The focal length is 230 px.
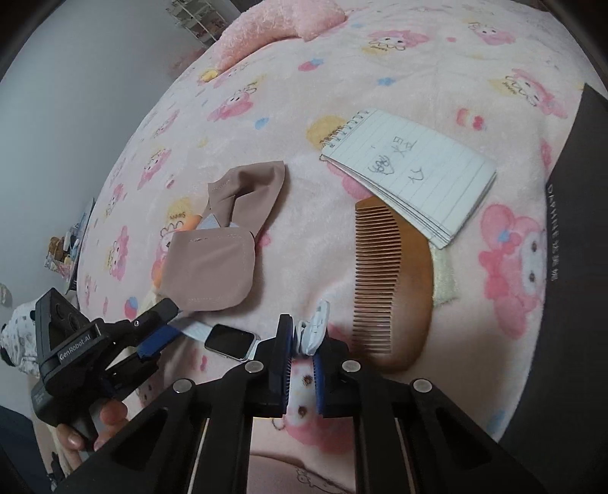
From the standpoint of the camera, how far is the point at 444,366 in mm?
105

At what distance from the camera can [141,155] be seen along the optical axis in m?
0.364

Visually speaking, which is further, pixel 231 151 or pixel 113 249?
pixel 113 249

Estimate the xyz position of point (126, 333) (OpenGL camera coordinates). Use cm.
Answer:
(-12.3, -5.1, -12.6)

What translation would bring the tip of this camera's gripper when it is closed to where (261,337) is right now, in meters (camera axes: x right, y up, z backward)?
(-0.028, -0.017, -0.025)

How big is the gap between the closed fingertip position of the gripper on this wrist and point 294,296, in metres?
0.029

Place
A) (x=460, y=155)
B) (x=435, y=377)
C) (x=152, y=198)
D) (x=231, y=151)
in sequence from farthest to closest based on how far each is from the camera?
(x=152, y=198) > (x=231, y=151) > (x=460, y=155) > (x=435, y=377)

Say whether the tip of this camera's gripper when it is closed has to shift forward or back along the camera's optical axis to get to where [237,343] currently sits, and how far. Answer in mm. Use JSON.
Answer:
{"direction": "forward", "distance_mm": 24}

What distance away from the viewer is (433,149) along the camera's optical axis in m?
0.138

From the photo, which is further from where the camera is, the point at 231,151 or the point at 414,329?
the point at 231,151

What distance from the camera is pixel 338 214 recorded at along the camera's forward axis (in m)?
0.165

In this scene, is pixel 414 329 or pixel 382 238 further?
pixel 382 238

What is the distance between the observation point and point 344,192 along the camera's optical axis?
16.8 centimetres

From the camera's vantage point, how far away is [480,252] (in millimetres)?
115

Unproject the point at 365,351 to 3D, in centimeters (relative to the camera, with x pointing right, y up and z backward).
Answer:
(3.8, -5.3, -12.6)

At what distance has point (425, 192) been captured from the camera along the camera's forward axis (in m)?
0.135

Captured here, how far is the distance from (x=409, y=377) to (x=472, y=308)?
0.180ft

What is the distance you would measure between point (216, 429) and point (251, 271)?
0.391ft

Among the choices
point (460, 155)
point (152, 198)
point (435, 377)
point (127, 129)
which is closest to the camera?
point (435, 377)

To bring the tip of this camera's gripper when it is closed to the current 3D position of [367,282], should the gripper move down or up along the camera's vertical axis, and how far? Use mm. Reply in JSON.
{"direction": "up", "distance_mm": 23}

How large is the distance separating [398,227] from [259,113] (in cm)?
20.1

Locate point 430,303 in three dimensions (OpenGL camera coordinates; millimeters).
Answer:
(76, -25, -121)

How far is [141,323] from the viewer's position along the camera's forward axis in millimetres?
138

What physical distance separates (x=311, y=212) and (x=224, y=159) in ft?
0.416

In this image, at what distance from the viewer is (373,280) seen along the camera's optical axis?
0.455 feet

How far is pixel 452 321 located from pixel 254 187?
0.171 meters
